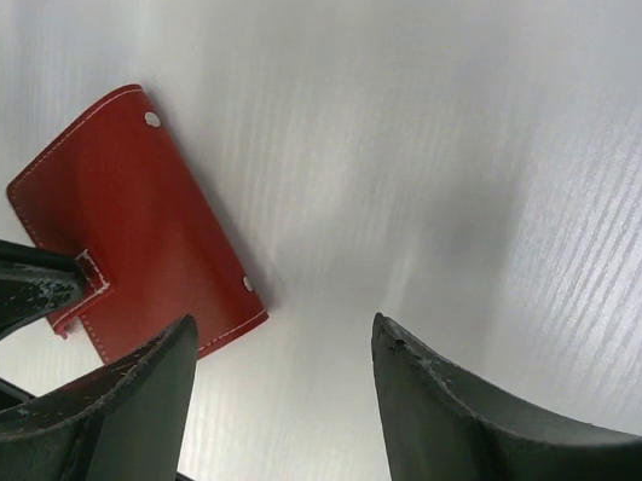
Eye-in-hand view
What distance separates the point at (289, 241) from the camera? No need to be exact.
about 18 centimetres

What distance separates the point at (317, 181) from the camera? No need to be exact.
about 17 centimetres

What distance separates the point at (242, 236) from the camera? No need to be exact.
about 19 centimetres

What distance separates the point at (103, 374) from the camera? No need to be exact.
about 9 centimetres

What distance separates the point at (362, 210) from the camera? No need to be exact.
about 17 centimetres

